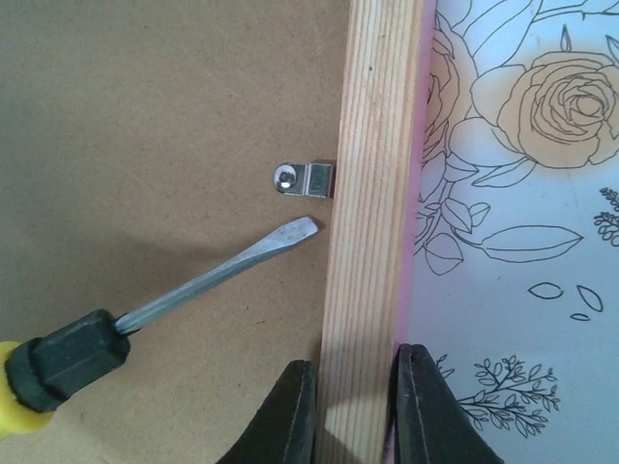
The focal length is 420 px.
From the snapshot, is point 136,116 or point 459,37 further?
point 136,116

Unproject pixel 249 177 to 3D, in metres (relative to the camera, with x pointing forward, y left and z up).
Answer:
(0.110, 0.016, 0.014)

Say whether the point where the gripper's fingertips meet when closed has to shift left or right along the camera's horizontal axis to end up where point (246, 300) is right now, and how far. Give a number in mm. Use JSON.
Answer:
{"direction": "left", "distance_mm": 23}

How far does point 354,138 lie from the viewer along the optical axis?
8.9cm

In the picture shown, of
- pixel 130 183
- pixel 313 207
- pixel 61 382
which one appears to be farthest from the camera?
pixel 130 183

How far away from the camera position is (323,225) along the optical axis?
10.2 centimetres

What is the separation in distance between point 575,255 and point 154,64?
0.394ft

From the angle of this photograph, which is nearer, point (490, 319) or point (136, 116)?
point (490, 319)

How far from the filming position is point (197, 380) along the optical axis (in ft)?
0.379

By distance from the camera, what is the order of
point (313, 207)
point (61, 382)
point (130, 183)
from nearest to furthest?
point (61, 382) < point (313, 207) < point (130, 183)

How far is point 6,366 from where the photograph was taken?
3.25 inches

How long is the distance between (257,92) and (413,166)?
0.153 feet

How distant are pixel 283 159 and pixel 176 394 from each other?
0.073 metres

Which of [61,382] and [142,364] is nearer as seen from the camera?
[61,382]

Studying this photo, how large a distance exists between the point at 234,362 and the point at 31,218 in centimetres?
8.7

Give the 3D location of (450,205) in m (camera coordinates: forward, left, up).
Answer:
(0.097, -0.033, 0.006)

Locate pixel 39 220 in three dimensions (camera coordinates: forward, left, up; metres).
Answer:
(0.139, 0.088, 0.004)

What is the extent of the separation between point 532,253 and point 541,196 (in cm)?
1.3

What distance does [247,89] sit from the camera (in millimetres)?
111

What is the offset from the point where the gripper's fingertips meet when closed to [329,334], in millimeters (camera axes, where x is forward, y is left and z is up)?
(-8, 2, 13)

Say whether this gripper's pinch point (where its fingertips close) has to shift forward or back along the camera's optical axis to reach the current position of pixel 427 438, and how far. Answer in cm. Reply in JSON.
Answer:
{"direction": "back", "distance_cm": 3.3}

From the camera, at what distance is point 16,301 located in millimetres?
143

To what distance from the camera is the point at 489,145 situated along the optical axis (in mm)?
94

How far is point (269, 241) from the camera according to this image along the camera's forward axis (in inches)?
4.10

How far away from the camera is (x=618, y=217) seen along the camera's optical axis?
84 millimetres

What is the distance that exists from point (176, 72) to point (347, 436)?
0.103 meters

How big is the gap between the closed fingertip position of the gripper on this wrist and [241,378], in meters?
0.029
